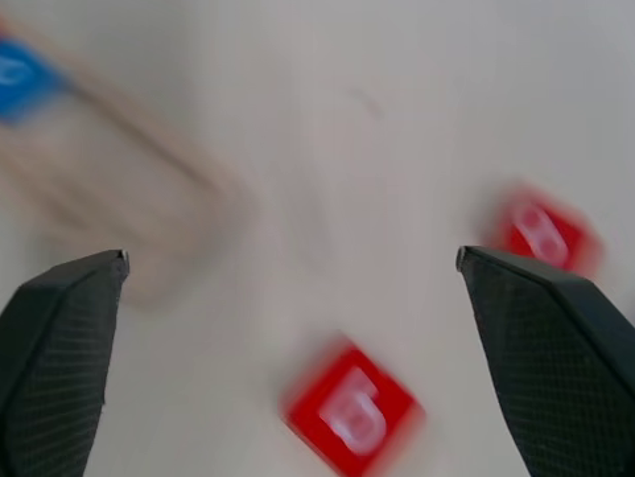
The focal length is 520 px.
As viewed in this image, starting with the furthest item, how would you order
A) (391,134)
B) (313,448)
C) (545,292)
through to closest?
1. (391,134)
2. (313,448)
3. (545,292)

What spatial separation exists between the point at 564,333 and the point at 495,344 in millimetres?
22

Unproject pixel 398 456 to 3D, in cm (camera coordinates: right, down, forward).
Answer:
(2.6, 7.2, 17.6)

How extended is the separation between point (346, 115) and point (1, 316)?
7.83 inches

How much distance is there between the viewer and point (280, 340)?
198 millimetres

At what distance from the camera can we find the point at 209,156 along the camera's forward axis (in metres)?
0.22

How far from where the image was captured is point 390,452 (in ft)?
0.58

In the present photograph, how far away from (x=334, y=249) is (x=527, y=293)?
0.14m

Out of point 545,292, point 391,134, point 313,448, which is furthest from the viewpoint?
point 391,134

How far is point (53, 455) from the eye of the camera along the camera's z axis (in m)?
0.07

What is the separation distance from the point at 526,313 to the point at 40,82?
0.22 meters

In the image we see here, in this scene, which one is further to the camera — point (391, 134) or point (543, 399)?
point (391, 134)

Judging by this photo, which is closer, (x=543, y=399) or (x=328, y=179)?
(x=543, y=399)

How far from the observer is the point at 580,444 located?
71 mm

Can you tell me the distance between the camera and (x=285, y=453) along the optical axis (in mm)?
178

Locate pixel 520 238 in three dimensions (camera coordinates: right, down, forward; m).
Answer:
(0.083, 0.000, 0.221)

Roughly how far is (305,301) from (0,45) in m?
0.17

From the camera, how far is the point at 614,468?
66 millimetres

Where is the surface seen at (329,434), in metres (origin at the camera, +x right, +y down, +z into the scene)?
(0.004, 0.065, 0.177)

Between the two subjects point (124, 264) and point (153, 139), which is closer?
point (124, 264)

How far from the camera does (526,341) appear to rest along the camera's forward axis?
8.4 cm

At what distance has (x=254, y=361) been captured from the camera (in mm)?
192
